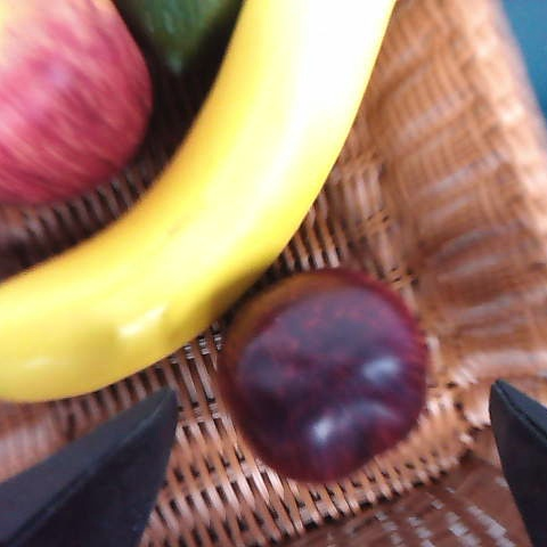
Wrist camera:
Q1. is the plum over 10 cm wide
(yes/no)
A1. no

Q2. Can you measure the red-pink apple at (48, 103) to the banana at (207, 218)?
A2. 4.6 cm

